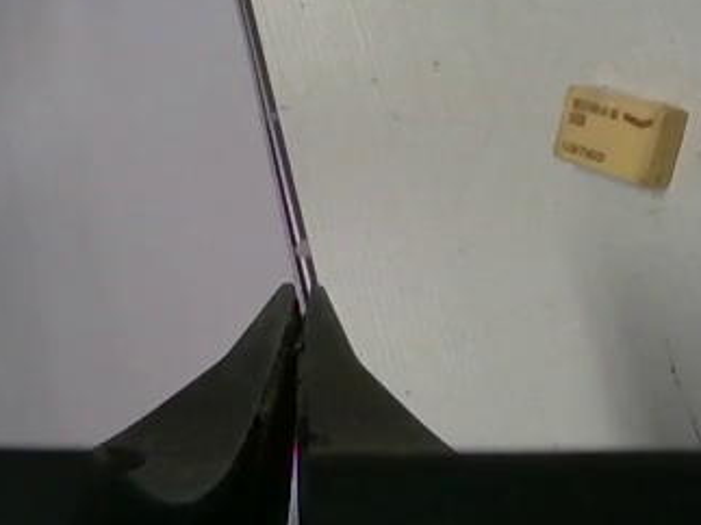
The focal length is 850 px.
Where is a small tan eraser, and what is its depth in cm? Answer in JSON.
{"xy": [623, 135], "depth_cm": 23.3}
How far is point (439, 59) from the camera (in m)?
0.31
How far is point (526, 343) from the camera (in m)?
0.28
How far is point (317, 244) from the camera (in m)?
0.37
